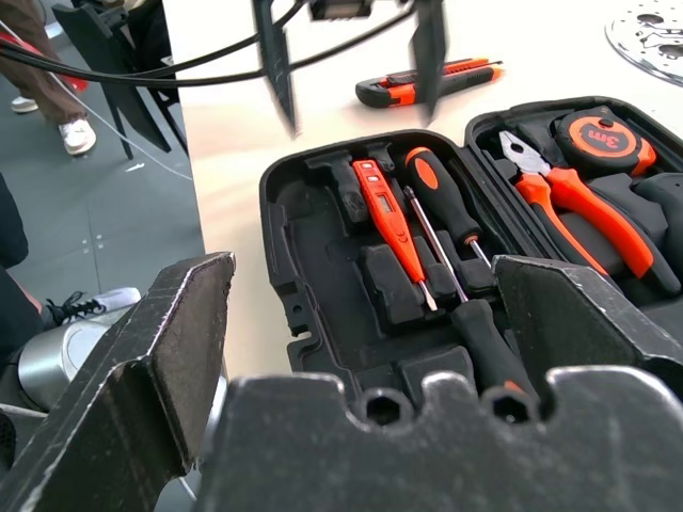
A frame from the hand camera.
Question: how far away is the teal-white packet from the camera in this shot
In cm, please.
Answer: I can't tell, because I don't see any teal-white packet.

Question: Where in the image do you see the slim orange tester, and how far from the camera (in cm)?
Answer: x=384, y=208, 26.3cm

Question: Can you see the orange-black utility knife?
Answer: Yes

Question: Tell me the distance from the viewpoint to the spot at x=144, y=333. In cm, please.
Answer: 6.1cm

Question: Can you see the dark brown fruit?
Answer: No

